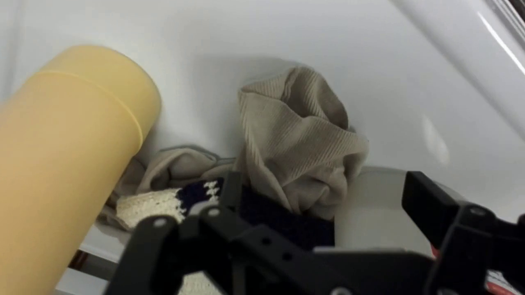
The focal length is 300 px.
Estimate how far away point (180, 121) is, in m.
0.296
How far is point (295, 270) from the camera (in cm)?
7.9
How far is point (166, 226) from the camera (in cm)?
10.4
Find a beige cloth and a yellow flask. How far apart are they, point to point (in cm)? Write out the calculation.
Beige cloth: pixel (295, 135), depth ≈ 26.2 cm
Yellow flask: pixel (74, 151), depth ≈ 19.7 cm
Offset across the image ≈ 15.2 cm
Depth offset = 26.2 - 19.7 = 6.5 cm
Total distance = sqrt(offset across the image^2 + depth offset^2) = sqrt(15.2^2 + 6.5^2) = 16.5 cm
